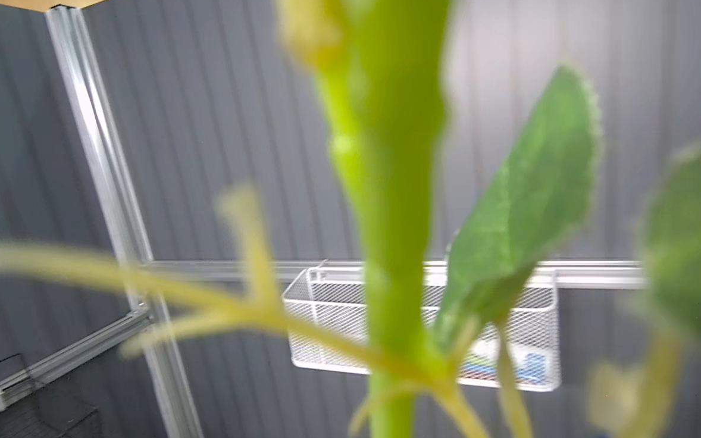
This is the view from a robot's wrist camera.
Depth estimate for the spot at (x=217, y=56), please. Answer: Roughly 70.6 centimetres.
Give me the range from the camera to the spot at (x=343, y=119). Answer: Roughly 6.5 centimetres.
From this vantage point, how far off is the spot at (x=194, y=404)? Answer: Roughly 97.2 centimetres.
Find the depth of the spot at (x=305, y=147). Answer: Roughly 67.8 centimetres.
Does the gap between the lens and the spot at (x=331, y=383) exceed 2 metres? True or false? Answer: False.
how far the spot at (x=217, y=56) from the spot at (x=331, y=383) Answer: Roughly 59.0 centimetres.
